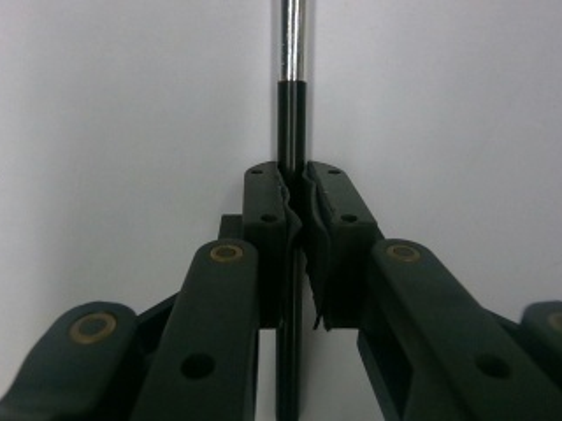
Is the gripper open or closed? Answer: The gripper is closed, with its fingertips almost together around something thin.
Please verify whether the lens is less than 5 cm from the spot at (518, 164). Answer: No.
Need depth of the spot at (86, 88) from the camera. (Unit: centimetres) Tell me briefly. Answer: 10.1 cm.
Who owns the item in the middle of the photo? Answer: I can't tell from the photo who owns it.
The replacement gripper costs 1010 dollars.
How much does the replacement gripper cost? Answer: 1010 dollars
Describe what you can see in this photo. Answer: A dark robot gripper reaches in from the bottom of the view, with brass-coloured rings at some of its joints. Between its fingers is a slim rod that is black with a shiny silver section toward the top. Behind everything is a plain pale grey surface.
